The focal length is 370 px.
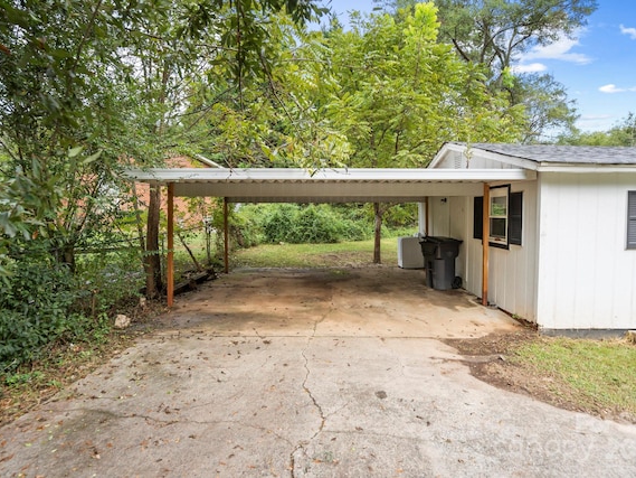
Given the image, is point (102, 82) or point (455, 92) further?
point (455, 92)

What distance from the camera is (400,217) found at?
1277cm

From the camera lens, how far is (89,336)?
4634mm

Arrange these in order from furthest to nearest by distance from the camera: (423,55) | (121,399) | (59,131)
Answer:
(423,55) → (121,399) → (59,131)

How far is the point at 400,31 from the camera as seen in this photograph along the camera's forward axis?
10342 mm

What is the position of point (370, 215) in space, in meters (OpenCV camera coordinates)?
(2.26, -1.00, 15.87)

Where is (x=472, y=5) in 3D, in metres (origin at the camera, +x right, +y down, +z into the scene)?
(7.44, -11.24, 17.74)

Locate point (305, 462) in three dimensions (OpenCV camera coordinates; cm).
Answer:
(-8, 143, 241)

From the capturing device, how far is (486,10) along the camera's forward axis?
16971mm

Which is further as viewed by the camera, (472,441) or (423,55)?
(423,55)

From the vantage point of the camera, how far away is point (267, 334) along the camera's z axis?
5.11m

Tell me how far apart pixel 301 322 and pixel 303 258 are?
7960mm

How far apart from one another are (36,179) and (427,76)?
995 centimetres

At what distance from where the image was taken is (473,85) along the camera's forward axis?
439 inches

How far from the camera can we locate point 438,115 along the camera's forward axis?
32.4ft

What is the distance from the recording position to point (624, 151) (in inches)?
230

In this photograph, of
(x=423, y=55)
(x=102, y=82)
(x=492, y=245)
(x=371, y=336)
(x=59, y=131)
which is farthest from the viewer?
(x=423, y=55)

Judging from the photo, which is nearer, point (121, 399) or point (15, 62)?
point (15, 62)

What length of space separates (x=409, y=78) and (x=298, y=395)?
8.81m

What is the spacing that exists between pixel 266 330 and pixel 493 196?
4.51 meters

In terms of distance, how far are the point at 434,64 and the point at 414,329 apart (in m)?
7.88

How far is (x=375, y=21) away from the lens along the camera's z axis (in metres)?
10.6

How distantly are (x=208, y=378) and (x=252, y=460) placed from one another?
4.61 feet
